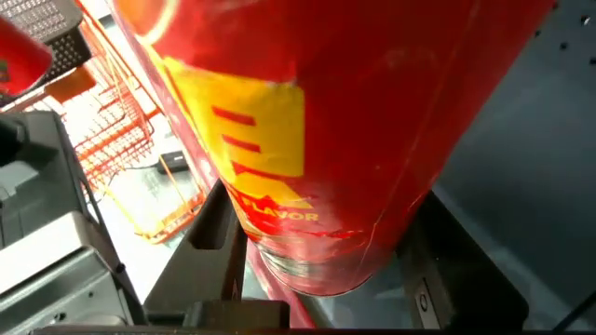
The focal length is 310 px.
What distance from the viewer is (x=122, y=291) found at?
0.321m

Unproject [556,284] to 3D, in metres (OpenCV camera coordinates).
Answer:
(0.163, 0.074, 0.190)

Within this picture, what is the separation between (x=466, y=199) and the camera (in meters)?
0.225

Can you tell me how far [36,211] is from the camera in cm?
34.8

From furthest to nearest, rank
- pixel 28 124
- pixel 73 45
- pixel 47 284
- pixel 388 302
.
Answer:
pixel 73 45 > pixel 28 124 > pixel 47 284 > pixel 388 302

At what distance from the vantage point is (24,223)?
0.342 meters

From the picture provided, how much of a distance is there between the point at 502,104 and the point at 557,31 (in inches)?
3.00

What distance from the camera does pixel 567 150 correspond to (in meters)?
0.235

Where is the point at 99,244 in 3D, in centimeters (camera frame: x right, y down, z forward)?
(-22.0, 8.6, 33.3)

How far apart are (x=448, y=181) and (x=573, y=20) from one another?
17.2 centimetres

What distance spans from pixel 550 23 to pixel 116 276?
1.595 feet

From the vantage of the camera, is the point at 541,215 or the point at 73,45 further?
the point at 73,45

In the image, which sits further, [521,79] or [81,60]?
[81,60]

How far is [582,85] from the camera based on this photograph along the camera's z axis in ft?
0.861

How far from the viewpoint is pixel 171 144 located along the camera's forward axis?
1.388 metres

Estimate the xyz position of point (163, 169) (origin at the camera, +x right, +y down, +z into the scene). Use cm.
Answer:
(-59.7, 1.4, 134.4)

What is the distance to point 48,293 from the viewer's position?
0.305 metres

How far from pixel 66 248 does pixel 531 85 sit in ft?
1.571

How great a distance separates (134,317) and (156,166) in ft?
3.811

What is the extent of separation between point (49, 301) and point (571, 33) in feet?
1.784

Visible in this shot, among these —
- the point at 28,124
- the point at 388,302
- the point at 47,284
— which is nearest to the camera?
the point at 388,302

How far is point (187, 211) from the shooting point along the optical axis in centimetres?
125.7

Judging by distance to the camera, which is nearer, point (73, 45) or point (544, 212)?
point (544, 212)
